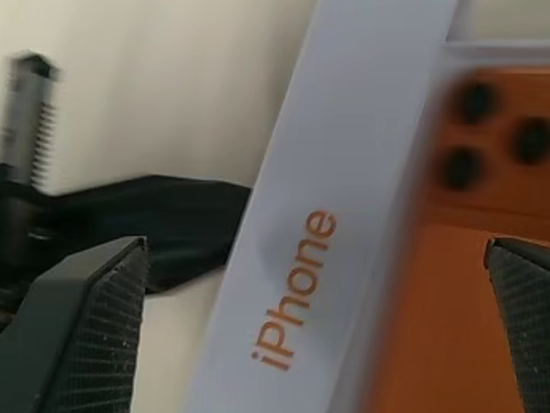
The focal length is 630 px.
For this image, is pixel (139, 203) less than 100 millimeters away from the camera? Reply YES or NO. NO
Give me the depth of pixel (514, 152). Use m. 0.151 meters
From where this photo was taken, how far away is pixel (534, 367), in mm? 87 millimeters
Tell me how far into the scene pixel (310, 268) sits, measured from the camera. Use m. 0.120 meters
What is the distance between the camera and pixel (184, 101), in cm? 28.2 centimeters
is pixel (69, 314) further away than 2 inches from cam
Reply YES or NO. YES
